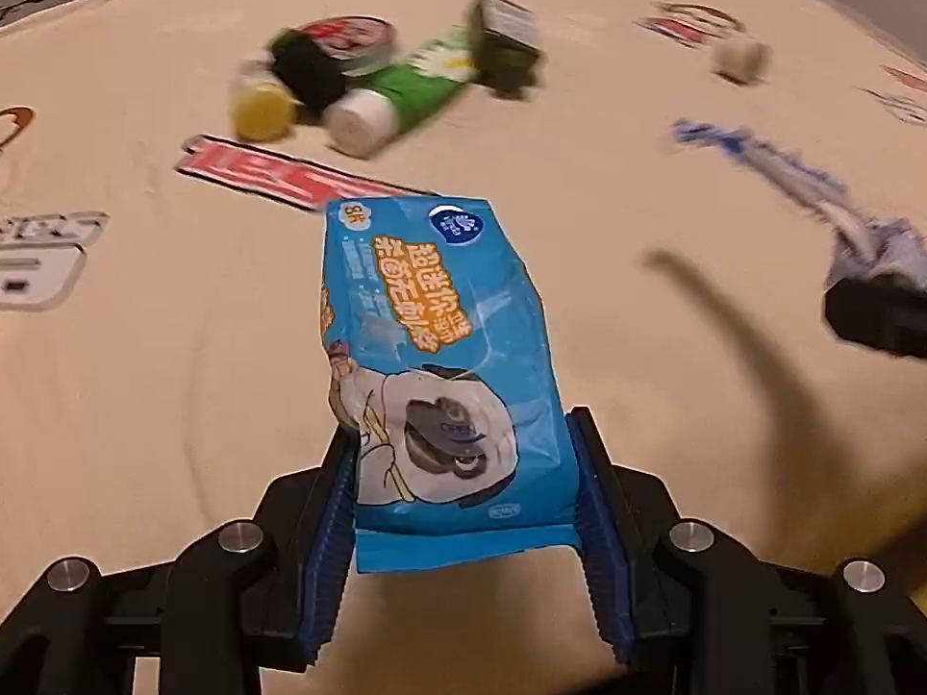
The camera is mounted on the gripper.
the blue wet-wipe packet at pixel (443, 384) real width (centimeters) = 4.2
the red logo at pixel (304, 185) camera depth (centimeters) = 25.5
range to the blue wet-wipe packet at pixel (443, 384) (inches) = 4.1
